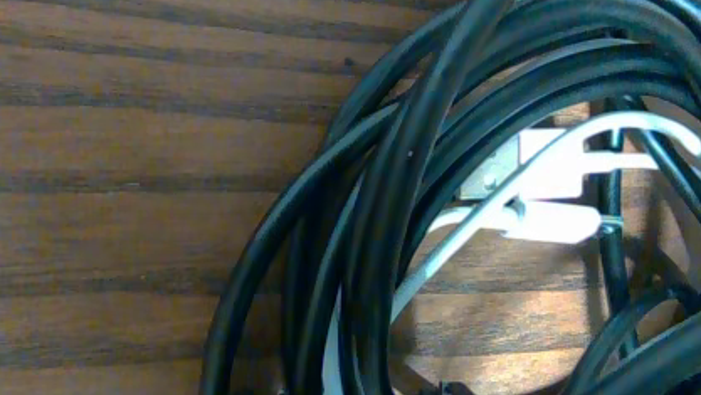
Prompt: Find the depth of the point at x=303, y=116. Use millimetres.
Response: roughly 93 mm

Prompt: Distance of the point at x=284, y=353 relative to the point at x=303, y=116? Use millimetres.
Response: roughly 40 mm

Prompt: What's the z-distance of the point at x=323, y=36 from the camera? Use millimetres.
Response: roughly 93 mm

Prompt: Based on this photo, what's the distance between the point at x=458, y=353 and the point at x=649, y=179? Use millimetres.
Response: roughly 60 mm

Prompt: Guess how far the point at x=458, y=353 is from the lens. Use millimetres.
Response: roughly 112 mm

Prompt: Estimate how far from the lens the point at x=649, y=179 is. Use millimetres.
Response: roughly 126 mm

